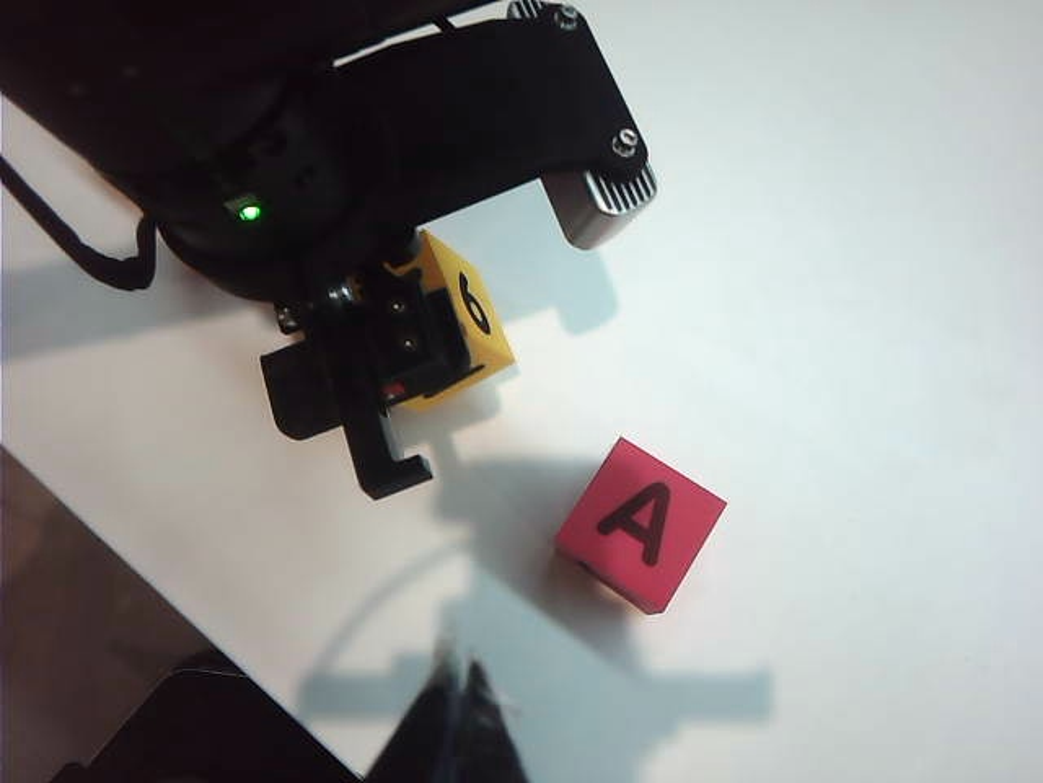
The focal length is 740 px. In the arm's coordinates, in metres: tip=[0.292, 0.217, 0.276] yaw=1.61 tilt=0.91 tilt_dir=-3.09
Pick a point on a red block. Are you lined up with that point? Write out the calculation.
Red block: pixel (639, 526)
Spot straight below the gripper: (528, 673)
Error right in the picture: about 0.045 m
Error up in the picture: about 0.055 m
Picture right, in the arm's axes = (cos(yaw), sin(yaw)) = (cos(1.61), sin(1.61)) = (-0.039, 0.999)
Picture up, in the arm's axes = (-sin(yaw), cos(yaw)) = (-0.999, -0.039)
Move = error right * picture right + error up * picture up = 0.045 * (-0.039, 0.999) + 0.055 * (-0.999, -0.039) = (-0.057, 0.043) m
Target = tip + move = (0.292, 0.217) + (-0.057, 0.043) = (0.235, 0.260) m
Distance to move = sqrt((-0.057)^2 + 0.043^2) = 0.071 m
Lined up (within 0.02 m)? 0.071 >= 0.02, so no
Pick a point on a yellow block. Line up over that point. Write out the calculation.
Yellow block: pixel (444, 268)
Spot straight below the gripper: (528, 673)
Error right in the picture: about -0.030 m
Error up in the picture: about 0.142 m
Picture right, in the arm's axes = (cos(yaw), sin(yaw)) = (cos(1.61), sin(1.61)) = (-0.039, 0.999)
Picture up, in the arm's axes = (-sin(yaw), cos(yaw)) = (-0.999, -0.039)
Move = error right * picture right + error up * picture up = -0.030 * (-0.039, 0.999) + 0.142 * (-0.999, -0.039) = (-0.141, -0.036) m
Target = tip + move = (0.292, 0.217) + (-0.141, -0.036) = (0.151, 0.181) m
Distance to move = sqrt((-0.141)^2 + (-0.036)^2) = 0.146 m
Lined up already (within 0.02 m)? 0.146 >= 0.02, so no
